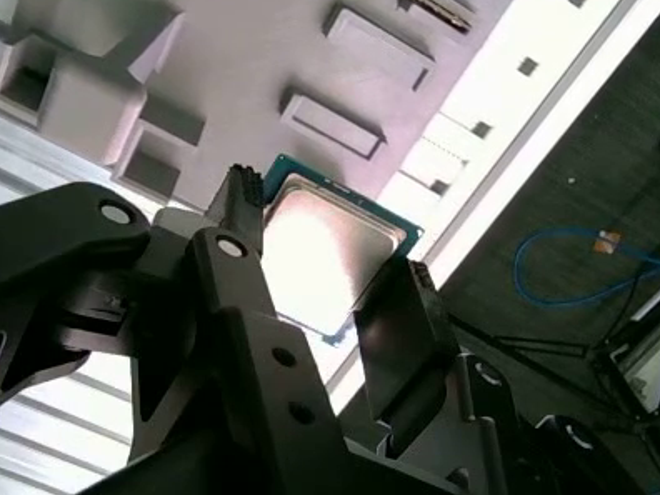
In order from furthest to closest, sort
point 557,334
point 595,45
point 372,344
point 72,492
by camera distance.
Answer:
point 557,334, point 72,492, point 595,45, point 372,344

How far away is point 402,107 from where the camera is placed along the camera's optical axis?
366 mm

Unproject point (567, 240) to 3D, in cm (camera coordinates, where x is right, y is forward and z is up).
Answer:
(48.3, 139.6, 1.2)

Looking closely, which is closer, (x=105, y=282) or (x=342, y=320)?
(x=105, y=282)

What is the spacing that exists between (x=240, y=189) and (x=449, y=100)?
0.254 metres

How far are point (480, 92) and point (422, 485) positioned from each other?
31.5cm

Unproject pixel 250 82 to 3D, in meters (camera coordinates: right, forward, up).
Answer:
(-0.043, 0.354, 0.087)

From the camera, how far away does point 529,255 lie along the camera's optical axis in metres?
1.409

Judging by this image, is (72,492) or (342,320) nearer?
(342,320)

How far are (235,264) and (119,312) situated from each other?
2.1cm

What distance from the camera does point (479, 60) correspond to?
36.5cm

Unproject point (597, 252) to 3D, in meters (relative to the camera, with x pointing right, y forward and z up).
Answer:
(0.550, 1.411, -0.013)

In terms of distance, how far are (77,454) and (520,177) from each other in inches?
14.59

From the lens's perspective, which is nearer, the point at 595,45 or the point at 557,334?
the point at 595,45

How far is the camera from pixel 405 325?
0.146m

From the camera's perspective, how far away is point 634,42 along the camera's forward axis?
367 mm

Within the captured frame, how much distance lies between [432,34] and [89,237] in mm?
285

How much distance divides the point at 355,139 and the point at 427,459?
26.8 centimetres

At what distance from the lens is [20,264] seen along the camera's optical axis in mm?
85

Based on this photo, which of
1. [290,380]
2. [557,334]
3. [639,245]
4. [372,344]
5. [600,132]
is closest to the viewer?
[290,380]

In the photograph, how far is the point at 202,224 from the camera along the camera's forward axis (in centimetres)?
12.7

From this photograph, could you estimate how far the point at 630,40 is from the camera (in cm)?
36.6

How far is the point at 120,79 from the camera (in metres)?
0.217
